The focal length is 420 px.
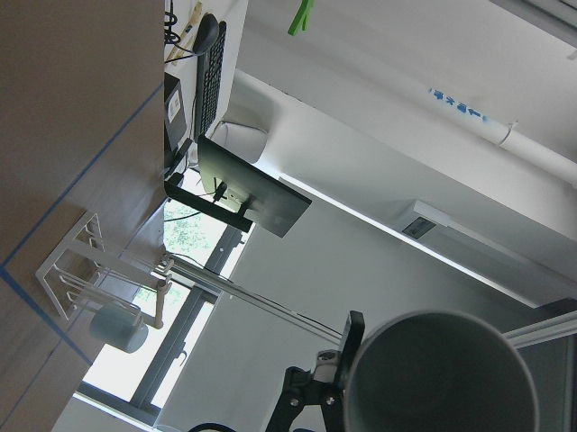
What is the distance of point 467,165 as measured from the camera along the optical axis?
7.880 feet

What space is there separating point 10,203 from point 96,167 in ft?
0.59

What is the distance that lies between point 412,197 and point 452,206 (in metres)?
0.24

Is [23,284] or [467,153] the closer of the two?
[23,284]

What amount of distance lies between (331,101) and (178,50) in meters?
1.47

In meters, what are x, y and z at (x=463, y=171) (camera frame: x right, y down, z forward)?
(0.994, -0.268, 2.383)

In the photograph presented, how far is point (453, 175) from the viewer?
2.36m

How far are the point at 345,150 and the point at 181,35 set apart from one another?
1657 millimetres

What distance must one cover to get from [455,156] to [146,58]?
6.978 ft

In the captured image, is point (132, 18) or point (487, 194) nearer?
point (132, 18)

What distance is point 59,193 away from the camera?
58.3 cm

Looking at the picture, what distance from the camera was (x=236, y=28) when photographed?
1.35 metres

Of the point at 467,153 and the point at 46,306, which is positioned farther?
the point at 467,153

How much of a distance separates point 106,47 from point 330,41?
81.61 inches

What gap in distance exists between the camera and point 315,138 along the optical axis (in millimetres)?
2533

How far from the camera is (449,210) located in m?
2.59

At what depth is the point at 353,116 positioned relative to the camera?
236.0cm

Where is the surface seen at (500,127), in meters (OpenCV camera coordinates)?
(1.217, -0.525, 2.407)

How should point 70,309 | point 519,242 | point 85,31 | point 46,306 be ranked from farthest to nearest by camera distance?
point 519,242 > point 70,309 > point 46,306 > point 85,31

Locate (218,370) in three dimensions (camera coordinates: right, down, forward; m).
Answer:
(-0.409, 0.885, 2.437)

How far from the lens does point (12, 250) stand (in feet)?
1.75

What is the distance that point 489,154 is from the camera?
2.46 m

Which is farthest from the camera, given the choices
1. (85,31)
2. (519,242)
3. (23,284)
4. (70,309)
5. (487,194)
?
(519,242)
